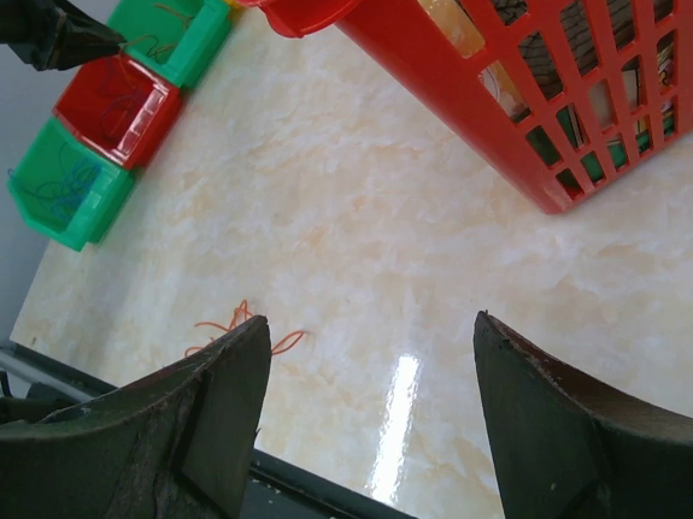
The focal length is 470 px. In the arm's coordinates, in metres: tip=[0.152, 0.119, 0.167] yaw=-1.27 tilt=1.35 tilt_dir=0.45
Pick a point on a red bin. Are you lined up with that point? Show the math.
Red bin: pixel (579, 70)
Going straight down, the gripper lands at: (525, 393)
Offset right in the image: about 0.073 m
Offset up in the image: about 0.096 m
Image right, in the arm's axes = (cos(yaw), sin(yaw)) = (cos(-1.27), sin(-1.27)) = (0.296, -0.955)
Image up, in the arm's axes = (-sin(yaw), cos(yaw)) = (0.955, 0.296)
Move = offset right * image right + offset up * image up = 0.073 * (0.296, -0.955) + 0.096 * (0.955, 0.296) = (0.113, -0.041) m
New position = tip + move = (0.152, 0.119) + (0.113, -0.041) = (0.265, 0.078) m
Distance to move = sqrt(0.113^2 + (-0.041)^2) = 0.120 m
Lined up (within 0.02 m)? 0.120 >= 0.02, so no
